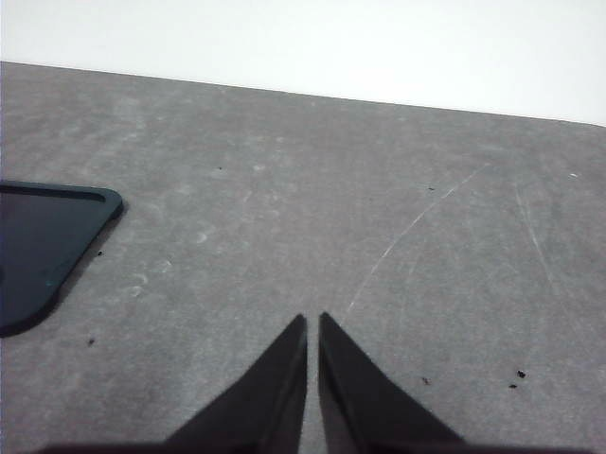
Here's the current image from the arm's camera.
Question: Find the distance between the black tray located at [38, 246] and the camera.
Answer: 30.9cm

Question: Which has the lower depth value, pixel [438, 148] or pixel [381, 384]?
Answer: Pixel [381, 384]

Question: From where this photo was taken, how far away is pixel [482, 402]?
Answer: 24.4cm

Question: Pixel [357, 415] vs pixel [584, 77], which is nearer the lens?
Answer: Pixel [357, 415]

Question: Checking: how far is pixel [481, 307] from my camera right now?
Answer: 31.1cm

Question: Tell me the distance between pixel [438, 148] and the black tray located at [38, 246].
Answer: 45.2cm

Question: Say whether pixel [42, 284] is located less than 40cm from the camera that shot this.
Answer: Yes

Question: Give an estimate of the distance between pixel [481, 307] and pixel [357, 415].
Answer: 26.6cm

